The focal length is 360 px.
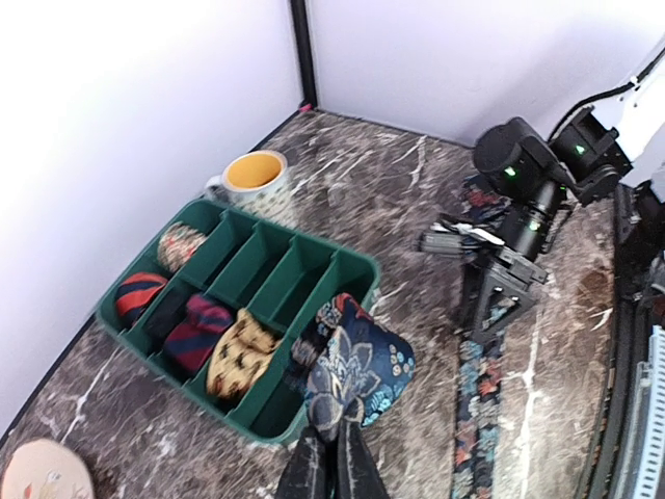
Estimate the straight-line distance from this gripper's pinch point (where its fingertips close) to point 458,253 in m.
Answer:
0.302

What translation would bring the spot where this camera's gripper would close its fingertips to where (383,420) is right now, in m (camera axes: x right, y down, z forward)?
(0.065, 0.137, 0.275)

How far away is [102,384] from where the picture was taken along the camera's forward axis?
0.418m

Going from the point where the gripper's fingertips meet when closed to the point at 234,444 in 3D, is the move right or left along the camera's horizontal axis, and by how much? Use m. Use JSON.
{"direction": "left", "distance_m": 0.106}

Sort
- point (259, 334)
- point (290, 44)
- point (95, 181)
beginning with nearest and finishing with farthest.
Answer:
point (259, 334) < point (95, 181) < point (290, 44)

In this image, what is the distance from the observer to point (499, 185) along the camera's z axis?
31.9 centimetres

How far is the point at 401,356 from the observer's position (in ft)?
0.339

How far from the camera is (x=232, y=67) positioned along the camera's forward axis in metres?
0.612

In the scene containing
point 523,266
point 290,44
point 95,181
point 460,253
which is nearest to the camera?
point 523,266

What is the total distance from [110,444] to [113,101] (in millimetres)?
480

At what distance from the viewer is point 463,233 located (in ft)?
1.141

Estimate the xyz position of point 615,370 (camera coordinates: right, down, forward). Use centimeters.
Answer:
(39.1, 16.0, 34.7)

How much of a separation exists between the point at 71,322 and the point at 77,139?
29.2 centimetres

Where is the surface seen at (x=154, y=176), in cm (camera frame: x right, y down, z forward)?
(-28.8, -12.7, 55.2)

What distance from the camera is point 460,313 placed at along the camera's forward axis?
1.298ft

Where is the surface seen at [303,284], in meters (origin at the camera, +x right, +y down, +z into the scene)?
(-0.027, 0.046, 0.490)

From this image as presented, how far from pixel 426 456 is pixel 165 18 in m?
0.703

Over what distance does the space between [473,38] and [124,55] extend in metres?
0.604

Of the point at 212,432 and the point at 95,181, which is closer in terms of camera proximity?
the point at 212,432

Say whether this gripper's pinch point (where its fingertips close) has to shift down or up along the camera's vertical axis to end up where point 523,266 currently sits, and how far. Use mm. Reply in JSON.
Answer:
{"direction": "up", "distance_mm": 38}

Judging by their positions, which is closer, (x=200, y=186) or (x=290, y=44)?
(x=200, y=186)

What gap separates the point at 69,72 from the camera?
0.351 m

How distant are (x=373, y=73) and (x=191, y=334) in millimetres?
660

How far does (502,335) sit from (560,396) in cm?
11.4

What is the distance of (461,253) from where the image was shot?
35.7 cm

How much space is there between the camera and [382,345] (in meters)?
0.102
